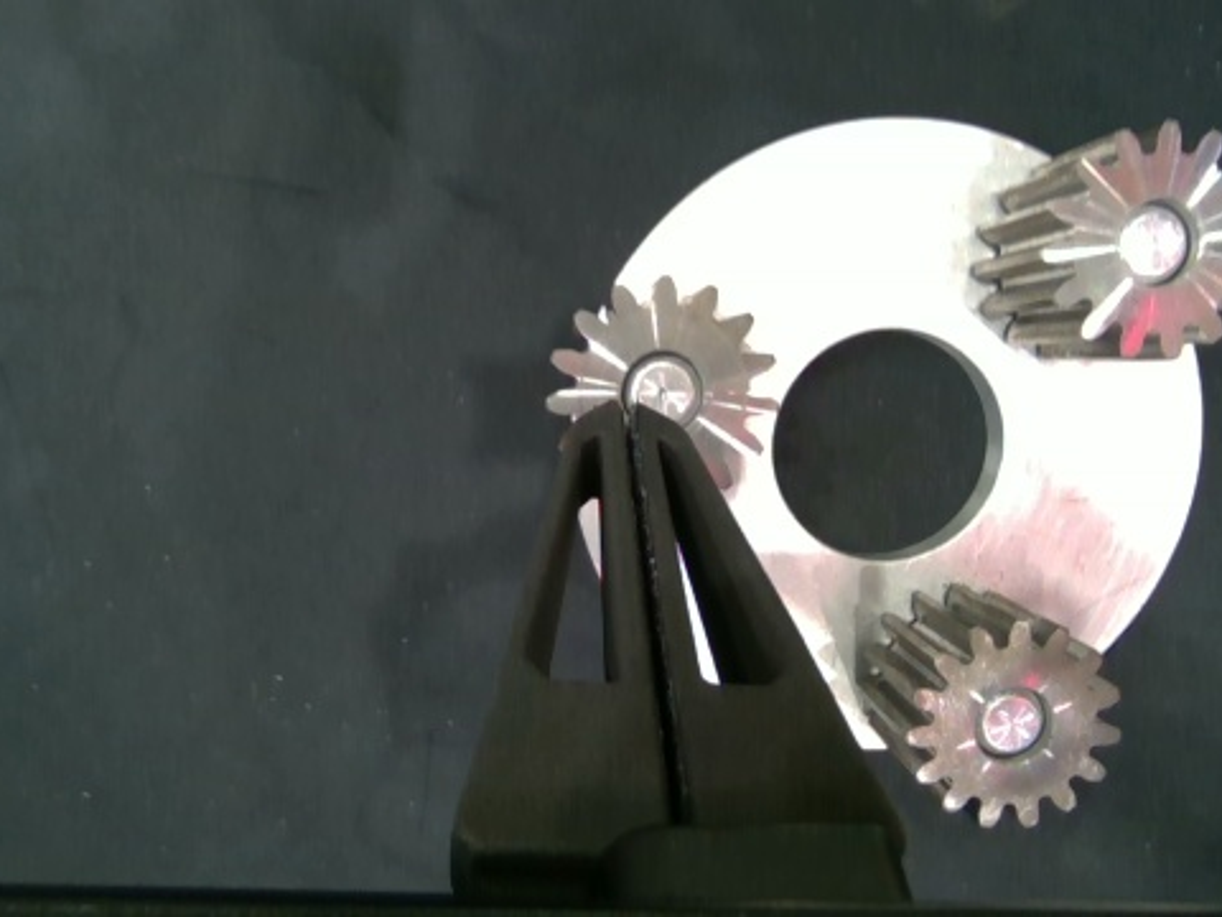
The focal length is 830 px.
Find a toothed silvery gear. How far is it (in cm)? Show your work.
Location: (1126, 250)
Edge pixels: (1123, 131), (1123, 355)
Apparent size = 355 - 131 = 224 px
Physical size ≈ 3.9 cm
Distance from the camera = focal length · physical size / apparent size = 830 · 3.9 / 224 = 14.5 cm
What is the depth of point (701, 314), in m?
0.146
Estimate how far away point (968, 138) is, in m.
0.167
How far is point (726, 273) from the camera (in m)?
0.168
